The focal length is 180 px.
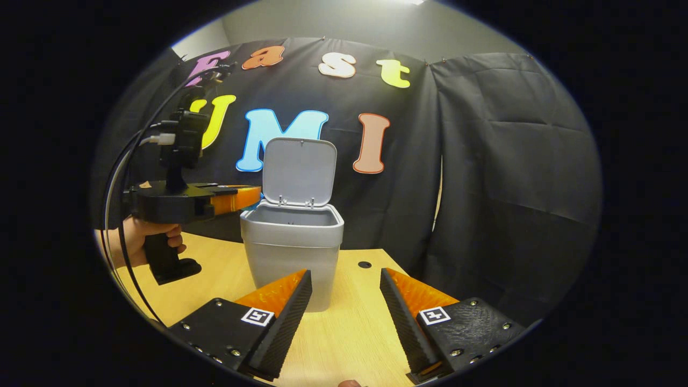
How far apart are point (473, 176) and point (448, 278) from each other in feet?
1.81

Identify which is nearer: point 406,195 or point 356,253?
point 356,253

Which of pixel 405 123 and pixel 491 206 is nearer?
pixel 491 206

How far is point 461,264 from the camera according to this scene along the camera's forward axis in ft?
1.97

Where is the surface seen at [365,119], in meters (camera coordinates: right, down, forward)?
(0.084, -0.391, 0.665)

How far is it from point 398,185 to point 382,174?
10.0 cm

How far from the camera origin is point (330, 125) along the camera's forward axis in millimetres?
635

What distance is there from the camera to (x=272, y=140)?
1.281 feet

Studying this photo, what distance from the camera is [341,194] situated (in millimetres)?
728

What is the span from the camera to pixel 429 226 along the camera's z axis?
2.629 ft

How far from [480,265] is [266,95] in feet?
4.06

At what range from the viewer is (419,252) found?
2.754ft

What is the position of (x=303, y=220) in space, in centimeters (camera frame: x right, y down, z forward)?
(-12.2, 7.0, 48.2)

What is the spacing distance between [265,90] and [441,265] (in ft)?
4.04

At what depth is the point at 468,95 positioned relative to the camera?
1.682 feet

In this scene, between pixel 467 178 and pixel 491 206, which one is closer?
pixel 491 206

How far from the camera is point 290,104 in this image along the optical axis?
0.58 metres

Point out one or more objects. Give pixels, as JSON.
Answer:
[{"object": "black cloth wall", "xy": [500, 177]}, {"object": "wooden desk", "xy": [344, 344]}]
